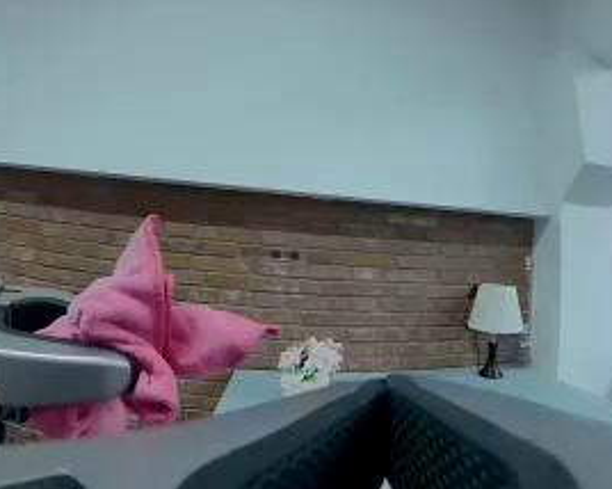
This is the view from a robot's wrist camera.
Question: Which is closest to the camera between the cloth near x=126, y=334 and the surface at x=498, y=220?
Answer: The cloth near x=126, y=334.

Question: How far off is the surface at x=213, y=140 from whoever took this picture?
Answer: About 119.5 centimeters.

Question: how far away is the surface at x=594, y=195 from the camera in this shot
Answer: About 111.6 centimeters.

